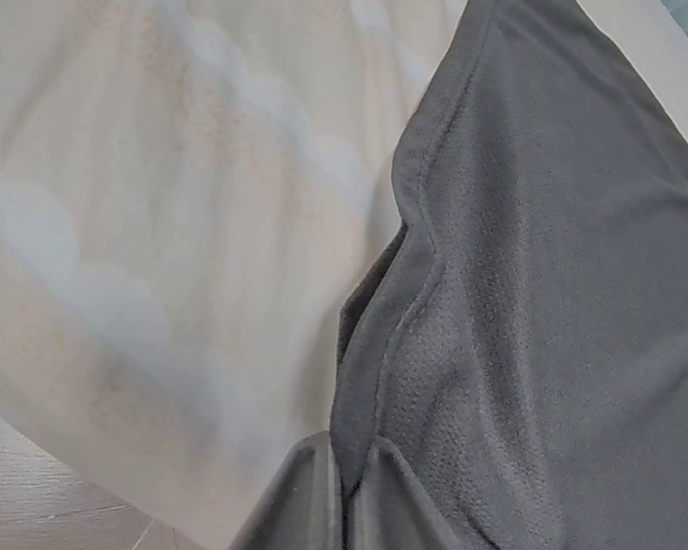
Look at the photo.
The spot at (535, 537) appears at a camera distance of 121 mm.
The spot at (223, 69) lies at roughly 118 mm from the camera.
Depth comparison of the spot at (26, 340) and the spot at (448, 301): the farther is the spot at (448, 301).
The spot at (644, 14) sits 547 mm from the camera.
